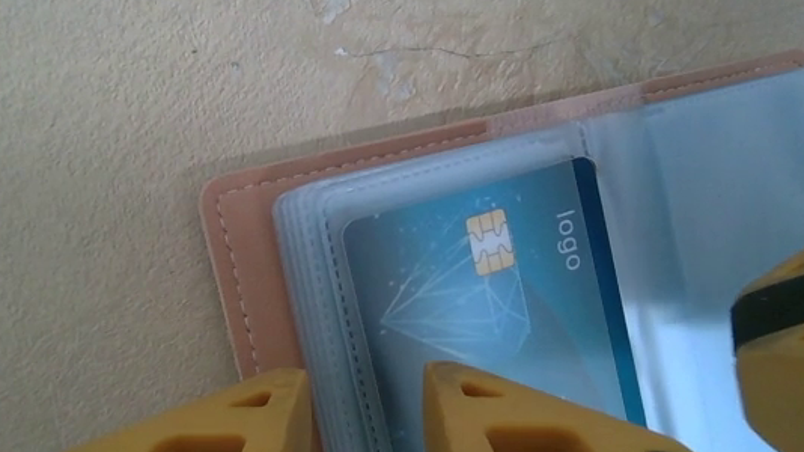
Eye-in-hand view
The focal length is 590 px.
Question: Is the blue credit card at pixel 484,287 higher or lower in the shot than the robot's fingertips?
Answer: higher

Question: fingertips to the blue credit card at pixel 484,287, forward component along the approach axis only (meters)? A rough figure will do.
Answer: 0.02 m

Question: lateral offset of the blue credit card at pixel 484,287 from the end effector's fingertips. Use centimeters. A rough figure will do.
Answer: right: 2 cm

